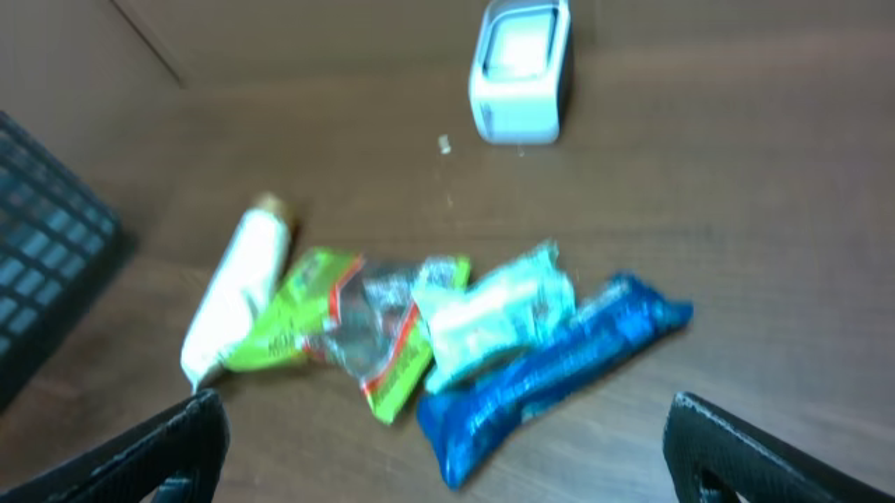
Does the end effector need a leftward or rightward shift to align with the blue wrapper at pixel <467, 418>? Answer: Right.
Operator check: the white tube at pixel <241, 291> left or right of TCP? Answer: Left.
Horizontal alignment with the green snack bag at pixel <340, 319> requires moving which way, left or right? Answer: Left.
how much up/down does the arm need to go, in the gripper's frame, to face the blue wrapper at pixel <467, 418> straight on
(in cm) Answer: Down 14.1 centimeters.
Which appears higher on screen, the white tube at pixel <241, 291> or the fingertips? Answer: The white tube at pixel <241, 291>.
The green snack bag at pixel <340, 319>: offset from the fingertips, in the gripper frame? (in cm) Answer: Left 9.0 centimeters, down 14.5 centimeters, forward 25.7 centimeters.
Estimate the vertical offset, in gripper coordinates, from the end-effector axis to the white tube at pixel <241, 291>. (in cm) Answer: Down 14.3 centimeters.
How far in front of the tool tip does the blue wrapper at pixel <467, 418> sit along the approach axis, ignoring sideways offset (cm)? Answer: 14.0 centimeters.
